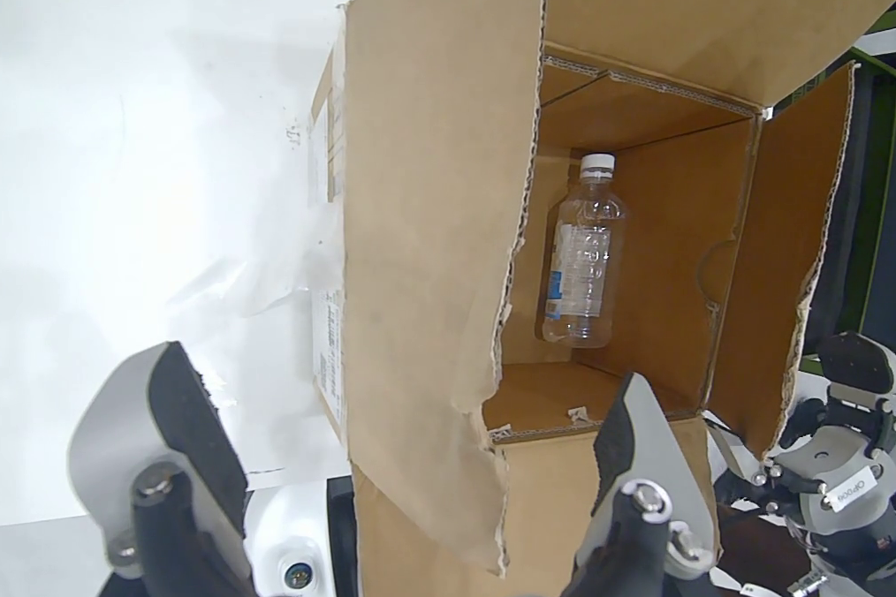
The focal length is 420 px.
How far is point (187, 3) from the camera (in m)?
0.293
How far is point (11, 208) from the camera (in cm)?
28.7
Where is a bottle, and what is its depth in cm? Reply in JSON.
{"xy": [588, 217], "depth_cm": 33.4}
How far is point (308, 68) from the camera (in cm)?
33.1
